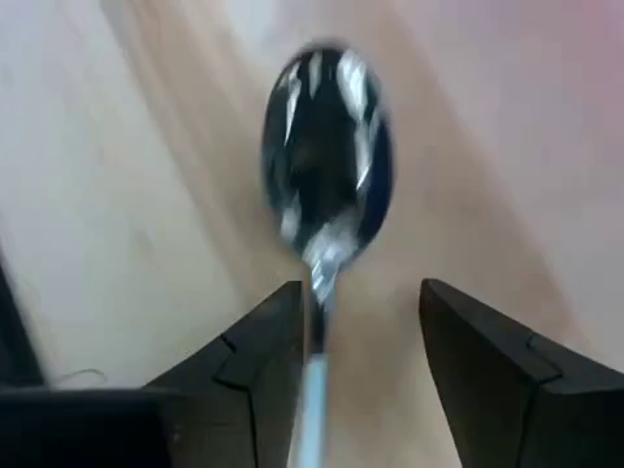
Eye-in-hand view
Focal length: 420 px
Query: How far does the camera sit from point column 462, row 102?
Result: Around 11.2 centimeters.
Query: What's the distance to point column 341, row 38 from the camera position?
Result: Around 11.9 centimeters.
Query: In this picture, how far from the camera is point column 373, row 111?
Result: Around 9.9 centimeters.
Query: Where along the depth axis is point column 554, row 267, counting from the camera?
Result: Around 10.5 centimeters.
